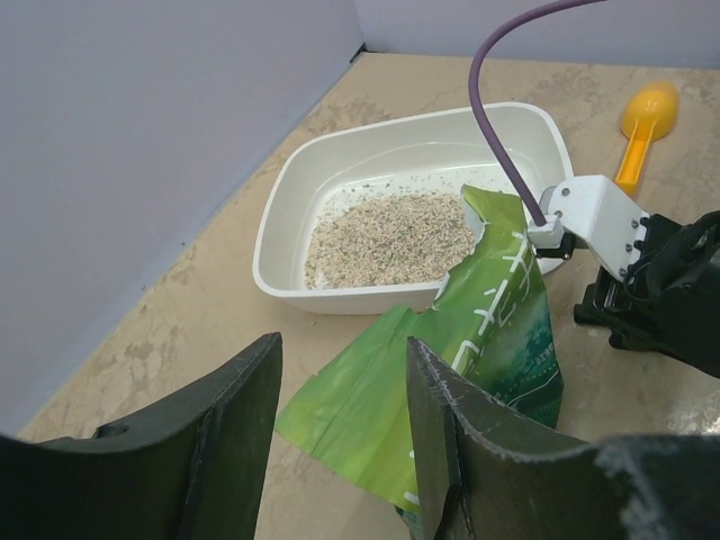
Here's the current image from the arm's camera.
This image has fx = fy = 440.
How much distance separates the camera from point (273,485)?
~436mm
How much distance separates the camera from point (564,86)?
~656mm
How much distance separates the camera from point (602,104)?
~611mm
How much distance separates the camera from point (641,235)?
~301mm
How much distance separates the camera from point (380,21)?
~867mm
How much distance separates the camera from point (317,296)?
~460mm
